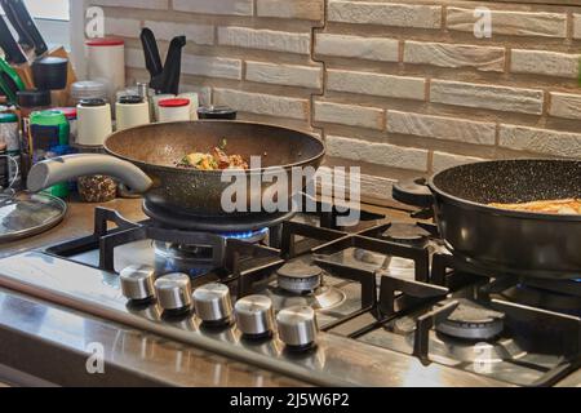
1. Quick one: is the spice jar at pixel [49, 142] under 0.02 metres wide?
A: No
B: Yes
A: No
2. checking depth order, the white container at pixel [107, 63] or the frying pan at pixel [185, 185] nearer the camera?
A: the white container
B: the frying pan
B: the frying pan
3. Please compare the frying pan handle at pixel [87, 168] and the spice jar at pixel [49, 142] and say which is nearer to the camera.
A: the spice jar
B: the frying pan handle
B: the frying pan handle
4. How far do you reckon the spice jar at pixel [49, 142] is from the frying pan at pixel [185, 185]?
A: 0.3 metres
B: 0.4 metres
C: 0.7 metres
B: 0.4 metres
